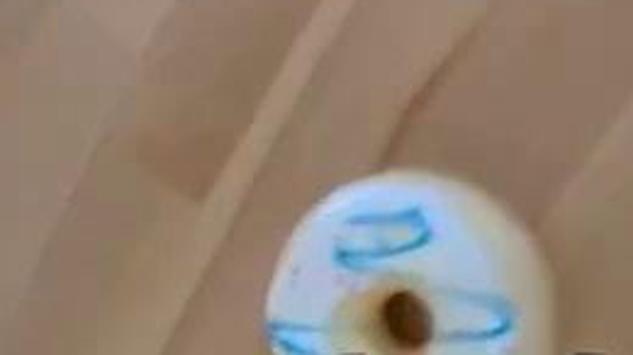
depth at the surface at [303, 212]: 23 centimetres
the surface at [354, 147] vs the surface at [385, 244] nearer: The surface at [385, 244]
distance camera to the surface at [281, 176]: 24 centimetres
the surface at [259, 62] z distance from camera: 24 centimetres
